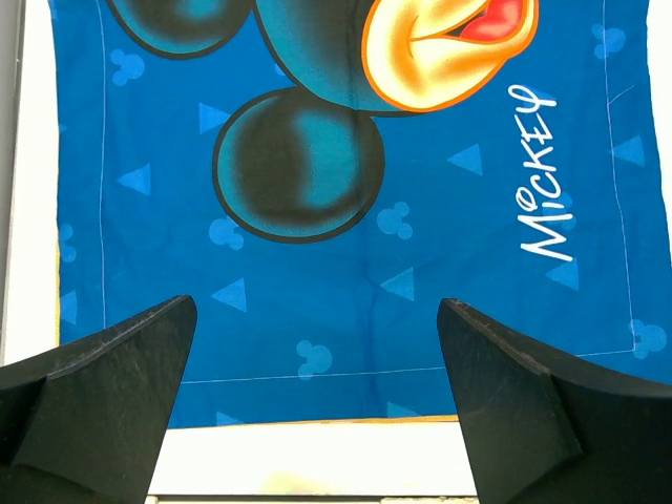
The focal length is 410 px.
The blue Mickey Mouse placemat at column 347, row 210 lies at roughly 38.3 centimetres from the camera.
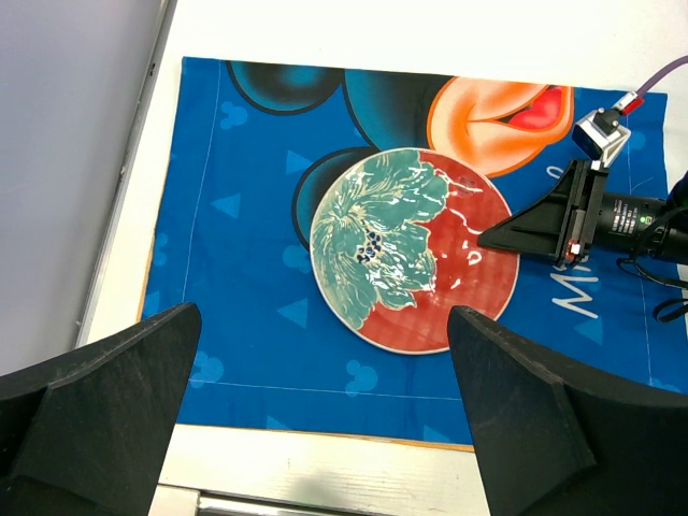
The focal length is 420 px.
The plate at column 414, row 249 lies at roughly 44.9 centimetres from the camera.
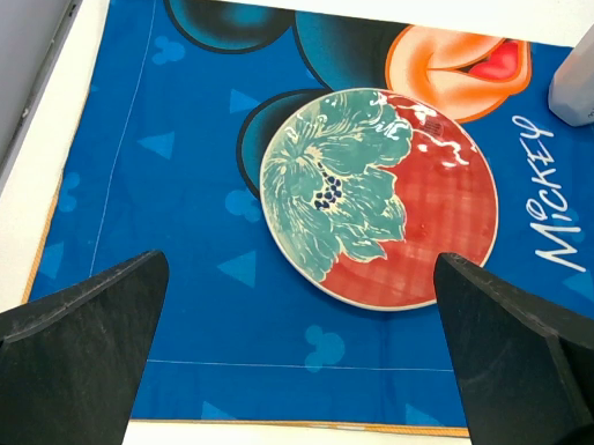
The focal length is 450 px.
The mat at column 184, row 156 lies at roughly 41.9 centimetres from the camera.
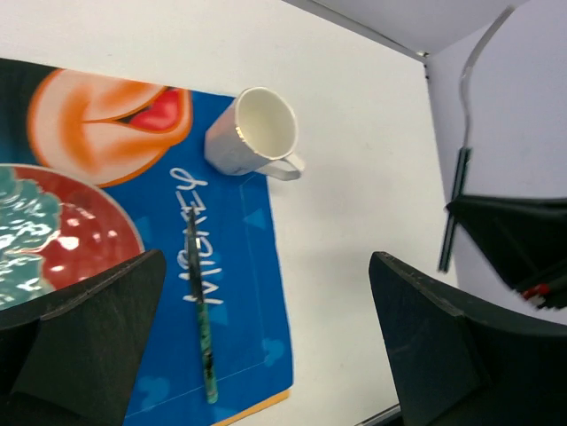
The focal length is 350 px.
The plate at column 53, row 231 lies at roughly 33.2 centimetres from the camera.
